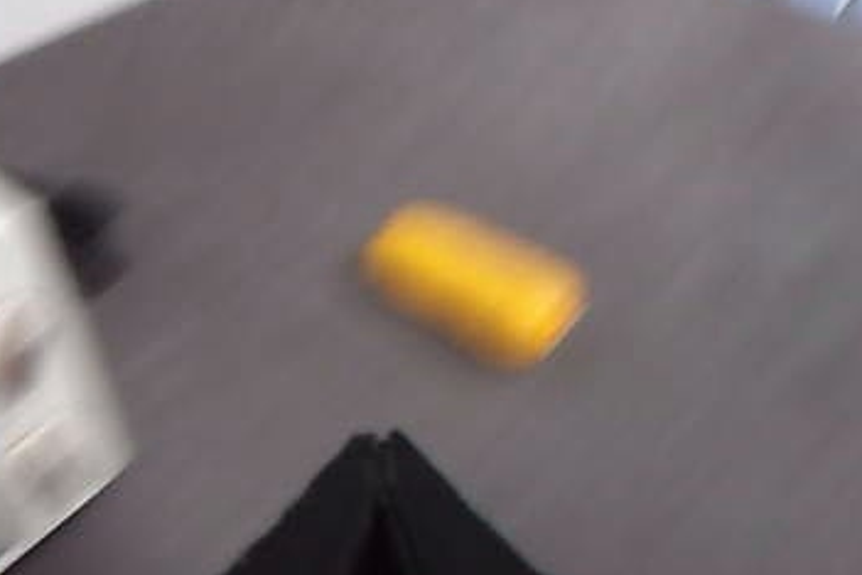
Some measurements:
physical length of the yellow corn cob @ 475,283: 14 cm
depth at the yellow corn cob @ 475,283: 62 cm
